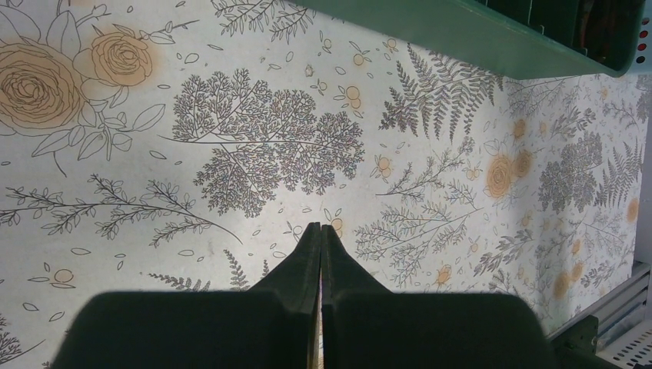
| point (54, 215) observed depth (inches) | 6 |
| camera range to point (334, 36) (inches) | 9 |
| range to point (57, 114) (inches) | 6 |
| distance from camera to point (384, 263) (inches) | 11 |
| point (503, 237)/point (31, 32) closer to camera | point (31, 32) |
